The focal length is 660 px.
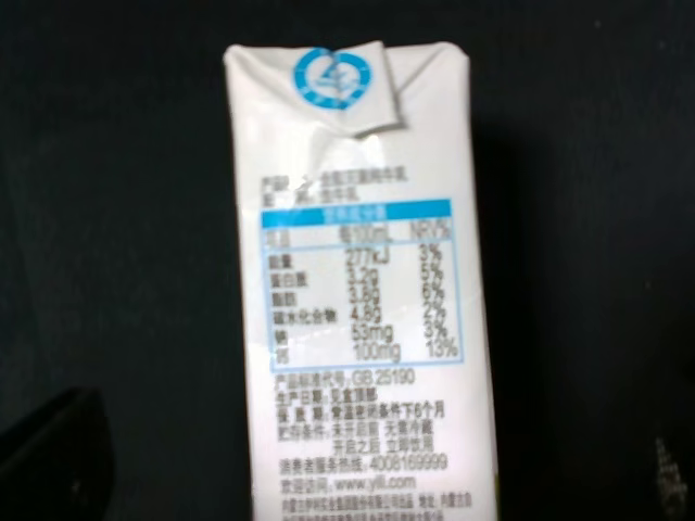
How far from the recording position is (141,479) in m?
0.178

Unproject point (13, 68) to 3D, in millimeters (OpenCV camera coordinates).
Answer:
(-92, -53, 179)

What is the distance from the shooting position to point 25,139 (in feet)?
0.588

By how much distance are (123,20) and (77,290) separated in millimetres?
74

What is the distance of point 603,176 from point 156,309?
12.4cm

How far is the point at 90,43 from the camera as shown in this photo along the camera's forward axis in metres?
0.179

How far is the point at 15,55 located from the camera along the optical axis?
0.179m

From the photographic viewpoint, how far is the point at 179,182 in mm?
178

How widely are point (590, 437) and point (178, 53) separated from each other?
0.488ft

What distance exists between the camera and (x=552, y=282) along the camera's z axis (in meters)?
0.174

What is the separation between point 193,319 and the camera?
17.8cm

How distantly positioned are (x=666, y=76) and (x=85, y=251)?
6.32 inches

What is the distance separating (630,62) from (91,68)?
14.3 centimetres

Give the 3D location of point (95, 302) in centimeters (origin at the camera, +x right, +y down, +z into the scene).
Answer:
(-7.0, 1.0, 17.9)

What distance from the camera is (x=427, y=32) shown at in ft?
0.575

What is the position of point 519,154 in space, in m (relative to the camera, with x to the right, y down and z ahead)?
(0.044, -0.029, 0.175)

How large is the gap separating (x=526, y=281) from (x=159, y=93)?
11.0 centimetres

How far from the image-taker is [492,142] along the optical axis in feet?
0.574
